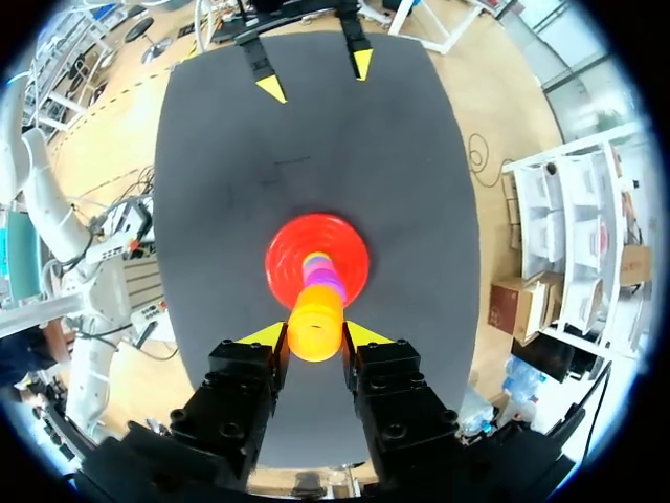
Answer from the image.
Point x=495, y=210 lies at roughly 112.4cm from the camera.
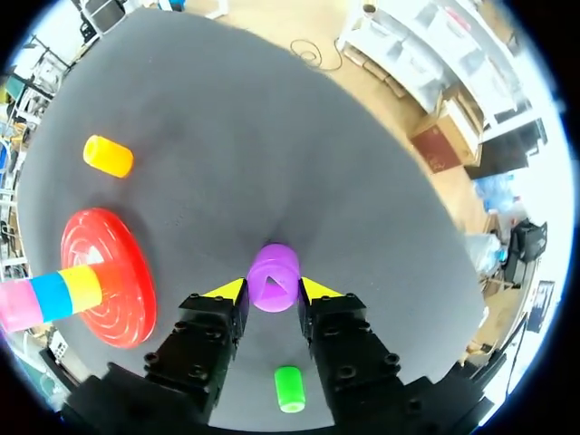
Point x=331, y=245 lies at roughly 16.4cm from the camera.
